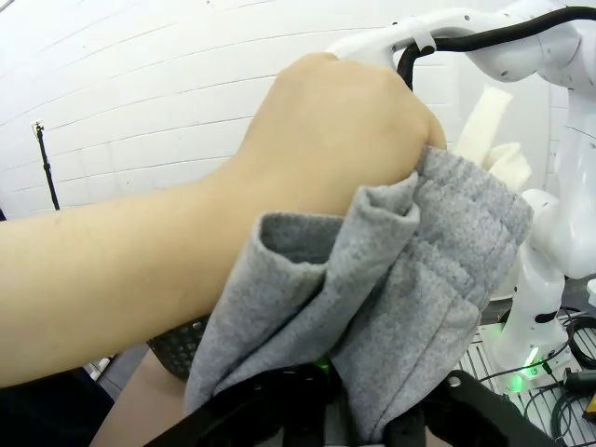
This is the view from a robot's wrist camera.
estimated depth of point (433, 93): 1.61 meters
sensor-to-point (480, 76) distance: 1.49 meters
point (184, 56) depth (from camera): 1.64 meters
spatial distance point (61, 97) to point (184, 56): 0.96 meters
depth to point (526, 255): 0.57 meters
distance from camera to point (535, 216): 0.54 meters
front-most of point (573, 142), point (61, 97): point (573, 142)
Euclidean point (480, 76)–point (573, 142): 1.38 meters
